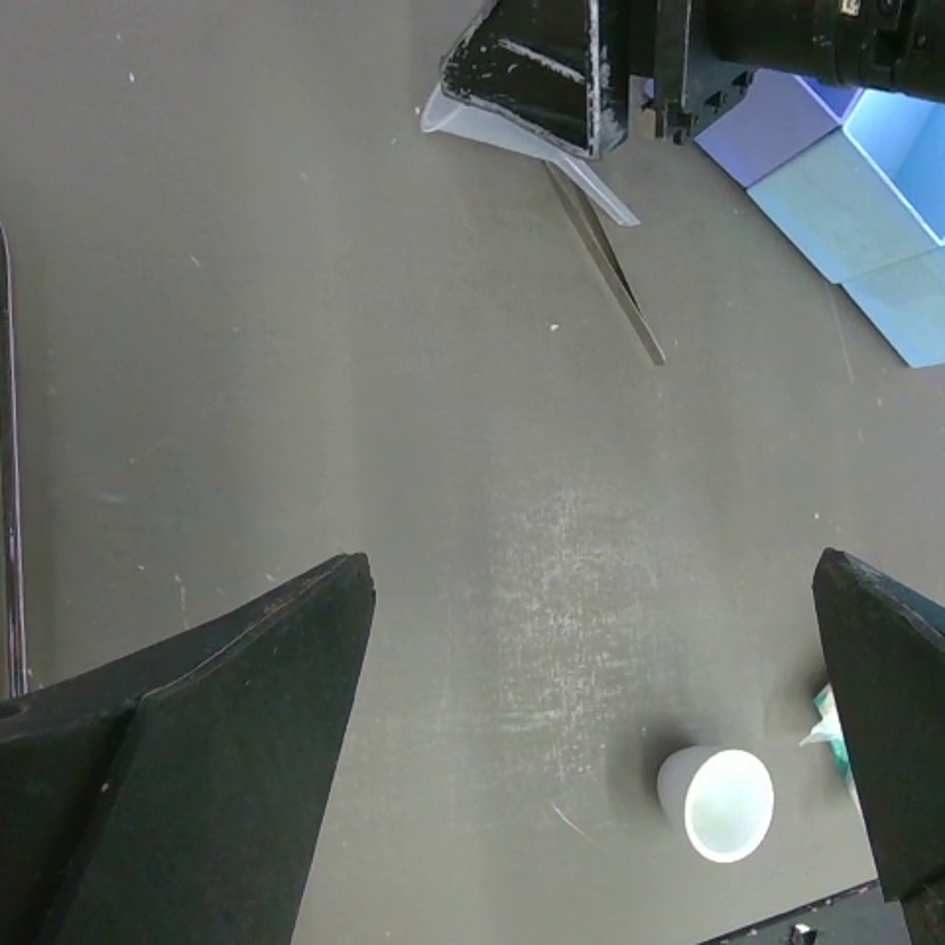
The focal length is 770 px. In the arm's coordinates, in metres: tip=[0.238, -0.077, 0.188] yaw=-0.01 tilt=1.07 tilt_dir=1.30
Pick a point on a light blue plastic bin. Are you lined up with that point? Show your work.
Light blue plastic bin: pixel (879, 191)
Going straight down, the gripper lands at: (404, 577)
Offset right in the image ≈ 0.186 m
Offset up in the image ≈ 0.170 m
Image right, in the arm's axes = (cos(yaw), sin(yaw)) = (cos(-0.01), sin(-0.01)) = (1.000, -0.010)
Image up, in the arm's axes = (-sin(yaw), cos(yaw)) = (0.010, 1.000)
Move = offset right · image right + offset up · image up = 0.186 · (1.000, -0.010) + 0.170 · (0.010, 1.000) = (0.188, 0.168) m
New position = tip + move = (0.238, -0.077) + (0.188, 0.168) = (0.426, 0.091) m
Length of the move = √(0.188² + 0.168²) = 0.252 m
Lined up (within 0.02 m)? 0.252 ≥ 0.02, so no
